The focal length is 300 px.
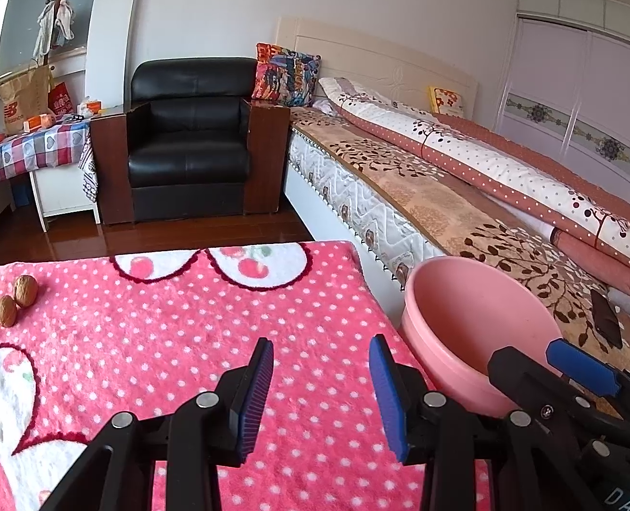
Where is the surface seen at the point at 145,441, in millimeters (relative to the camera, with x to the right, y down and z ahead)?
(-48, 51, 61)

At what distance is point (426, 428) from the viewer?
0.219 feet

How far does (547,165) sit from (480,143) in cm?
80.1

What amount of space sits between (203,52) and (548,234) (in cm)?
193.9

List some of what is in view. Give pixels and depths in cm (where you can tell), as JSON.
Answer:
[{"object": "checked cloth", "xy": [7, 153]}, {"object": "black armchair", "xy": [190, 144], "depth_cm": 120.3}]

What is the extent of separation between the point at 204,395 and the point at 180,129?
5.489 ft

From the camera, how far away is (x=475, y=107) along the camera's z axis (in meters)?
2.212

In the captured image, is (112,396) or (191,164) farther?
(191,164)

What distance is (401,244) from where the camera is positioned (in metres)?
0.666

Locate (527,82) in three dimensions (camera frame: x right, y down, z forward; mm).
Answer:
(2054, -1734, 1962)

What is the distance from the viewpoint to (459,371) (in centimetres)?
22.1

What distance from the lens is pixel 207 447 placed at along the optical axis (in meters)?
0.060

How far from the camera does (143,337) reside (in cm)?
23.4

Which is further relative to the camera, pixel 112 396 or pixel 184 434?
pixel 112 396

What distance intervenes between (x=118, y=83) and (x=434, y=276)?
6.344 ft

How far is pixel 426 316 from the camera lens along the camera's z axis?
409 millimetres

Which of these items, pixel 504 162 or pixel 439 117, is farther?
pixel 439 117

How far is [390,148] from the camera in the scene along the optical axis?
978mm
